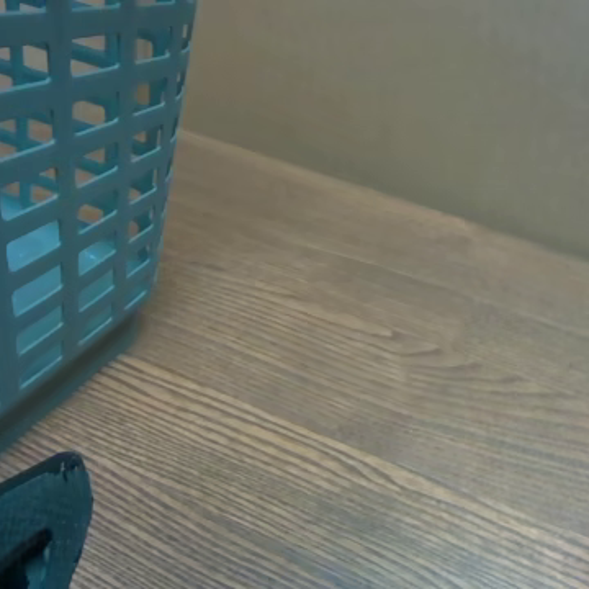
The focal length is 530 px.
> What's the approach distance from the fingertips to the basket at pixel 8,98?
Around 11.2 centimetres.
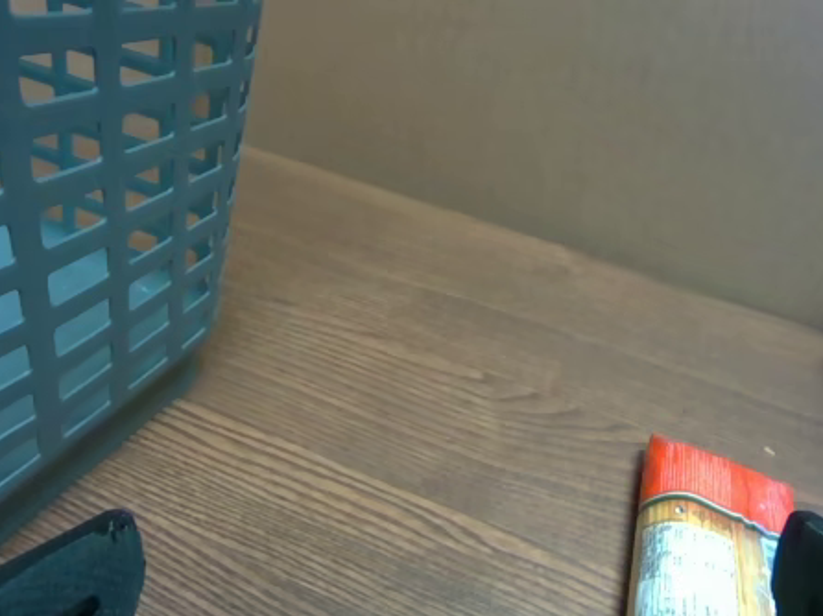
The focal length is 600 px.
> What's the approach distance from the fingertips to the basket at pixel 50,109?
Around 11.2 centimetres.
